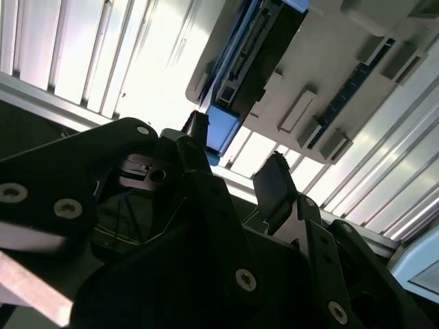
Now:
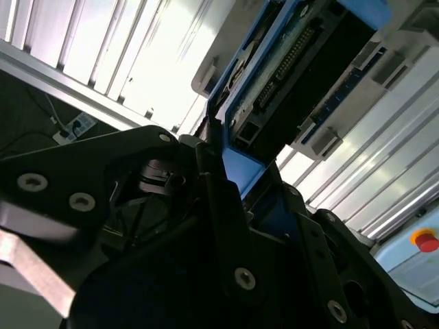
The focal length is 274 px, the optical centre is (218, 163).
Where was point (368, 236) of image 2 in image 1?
[391, 237]
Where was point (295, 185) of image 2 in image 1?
[306, 191]
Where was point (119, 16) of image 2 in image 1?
[105, 31]
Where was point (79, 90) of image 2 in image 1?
[72, 110]
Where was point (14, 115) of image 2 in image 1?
[24, 133]
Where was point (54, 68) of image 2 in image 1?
[45, 90]
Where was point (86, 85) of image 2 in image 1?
[79, 104]
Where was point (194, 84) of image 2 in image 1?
[188, 93]
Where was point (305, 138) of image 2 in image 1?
[311, 143]
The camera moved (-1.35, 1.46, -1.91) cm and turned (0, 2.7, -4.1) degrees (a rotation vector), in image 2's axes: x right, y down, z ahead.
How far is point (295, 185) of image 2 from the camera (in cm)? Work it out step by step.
In image 1: (306, 191)
Lens distortion: small
Without the rotation = (306, 191) rotated by (0, -2.7, 4.1) degrees = (290, 196)
Parallax in y = 196 - 185 = 11 px
Pixels from centre = 196 - 163 = 33 px
Depth = (focal length * move down - pixels from centre * move ahead) / parallax = (274 * 1.46 - 33 * (-1.91)) / 11 = (400.04 - (-63.03)) / 11 = 463.07 / 11 = 42.1 cm
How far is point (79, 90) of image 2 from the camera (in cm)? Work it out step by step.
In image 1: (72, 110)
Lens distortion: small
Without the rotation = (72, 110) rotated by (0, -2.7, 4.1) degrees = (59, 98)
Parallax in x = 59 - 79 = -20 px
Pixels from centre = 59 - 218 = -159 px
Depth = (focal length * move right - pixels from centre * move ahead) / parallax = (274 * (-1.35) - (-159) * (-1.91)) / (-20) = (-369.9 - 303.69) / (-20) = -673.59 / (-20) = 33.7 cm
